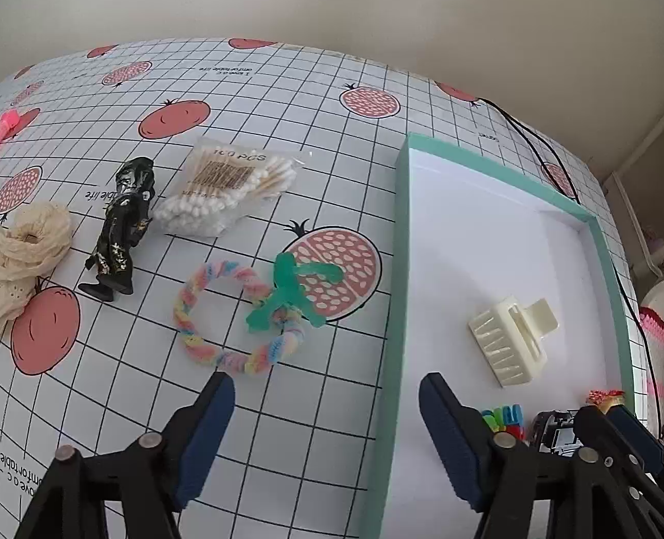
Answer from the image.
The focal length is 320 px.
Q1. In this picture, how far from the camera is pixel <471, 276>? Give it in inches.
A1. I'd say 8.4 inches.

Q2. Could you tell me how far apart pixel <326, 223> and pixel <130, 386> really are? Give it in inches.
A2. Around 6.4 inches.

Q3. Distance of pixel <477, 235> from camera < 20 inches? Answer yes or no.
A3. yes

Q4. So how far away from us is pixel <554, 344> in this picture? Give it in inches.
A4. Its depth is about 7.8 inches.

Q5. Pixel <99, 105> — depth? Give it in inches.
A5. Pixel <99, 105> sits about 10.1 inches away.

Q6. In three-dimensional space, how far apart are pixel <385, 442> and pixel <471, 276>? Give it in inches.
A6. I get 5.3 inches.

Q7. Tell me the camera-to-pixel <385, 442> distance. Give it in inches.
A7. Roughly 5.3 inches from the viewpoint.

